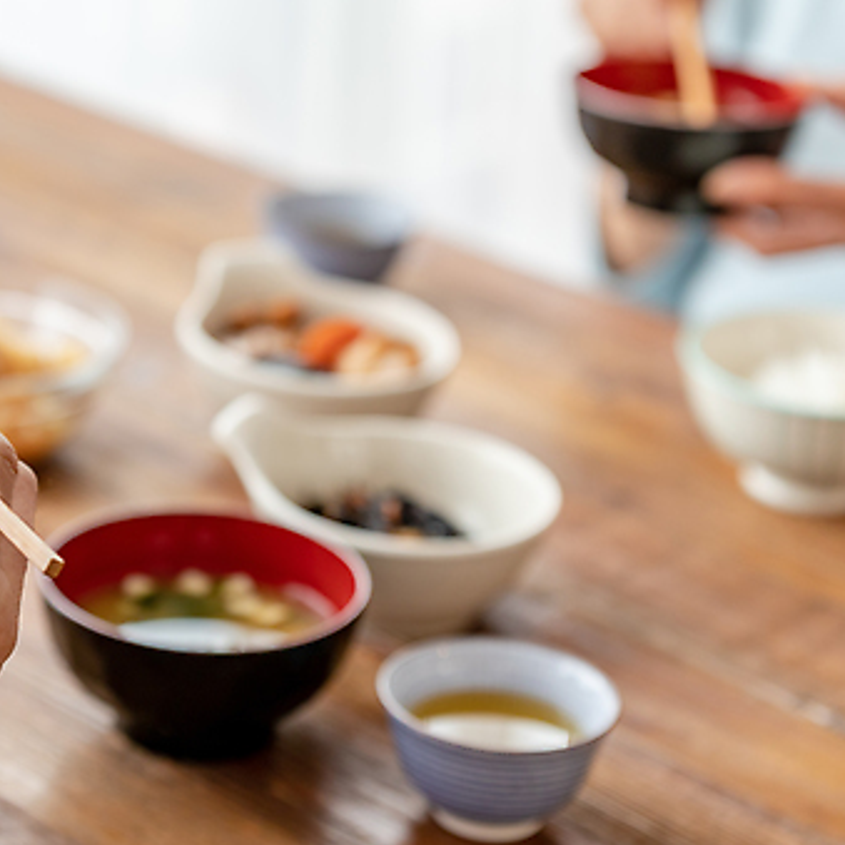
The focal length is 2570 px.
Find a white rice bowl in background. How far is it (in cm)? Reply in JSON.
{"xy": [821, 400], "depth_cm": 120.7}
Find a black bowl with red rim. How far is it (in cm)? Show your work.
Position in the image: (203, 676)
Edge pixels: (51, 616), (352, 639)
Span in the image = √((352 - 51)² + (639 - 616)²) = 302 px
Actual span ≈ 11.4 cm
Distance = focal length · actual span / span in the image = 2570 · 11.4 / 302 = 97.0 cm
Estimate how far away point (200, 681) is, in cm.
95.0
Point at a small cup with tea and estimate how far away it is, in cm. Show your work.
Position in the image: (494, 731)
Edge pixels: (382, 704), (594, 751)
Span in the image = √((594 - 382)² + (751 - 704)²) = 217 px
Actual span ≈ 8.2 cm
Distance = focal length · actual span / span in the image = 2570 · 8.2 / 217 = 97.1 cm
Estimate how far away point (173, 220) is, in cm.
149.4
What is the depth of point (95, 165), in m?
1.579
